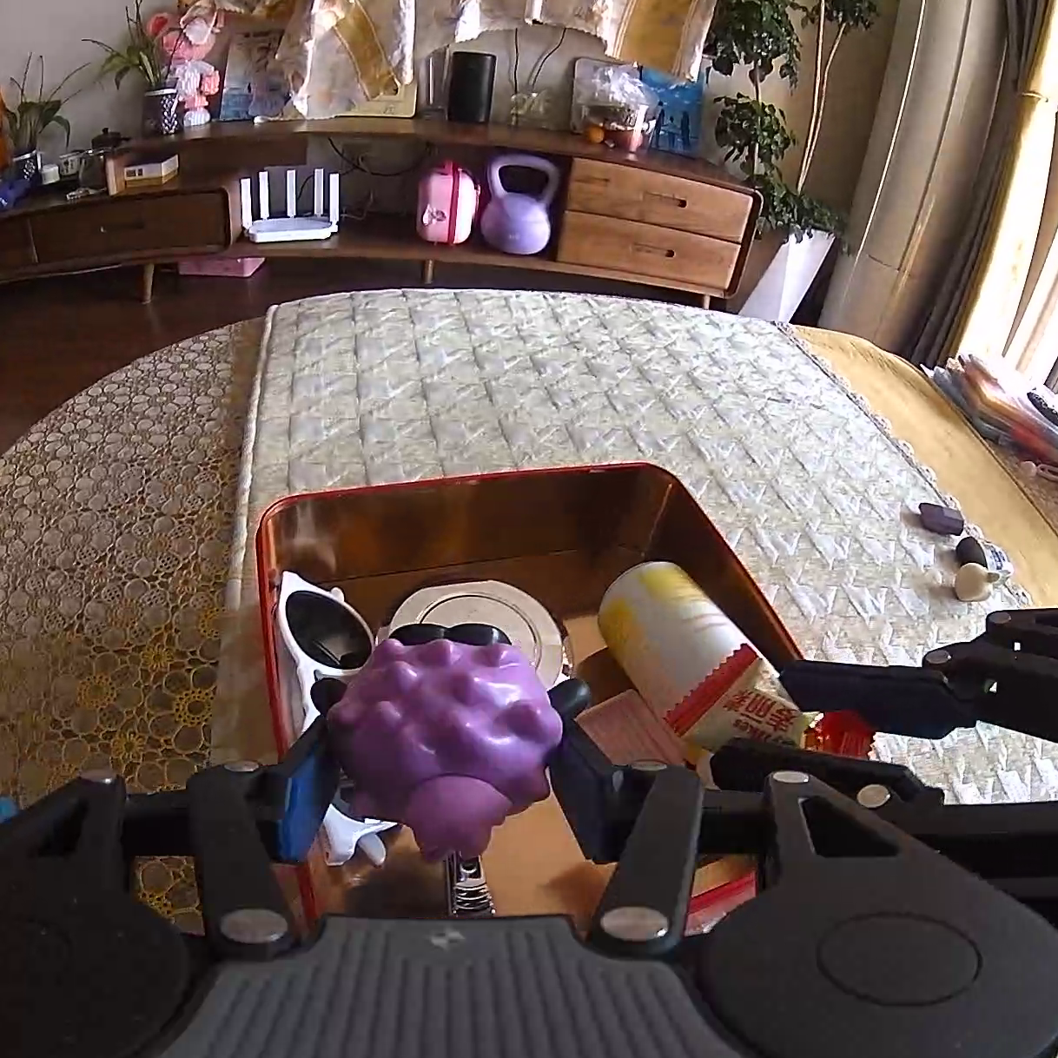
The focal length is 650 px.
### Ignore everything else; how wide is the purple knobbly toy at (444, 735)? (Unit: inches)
1.8 inches

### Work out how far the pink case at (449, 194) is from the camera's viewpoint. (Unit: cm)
139.1 centimetres

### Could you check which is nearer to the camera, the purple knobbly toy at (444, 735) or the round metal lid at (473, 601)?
the purple knobbly toy

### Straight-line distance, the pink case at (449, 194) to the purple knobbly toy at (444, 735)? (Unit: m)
1.596 metres

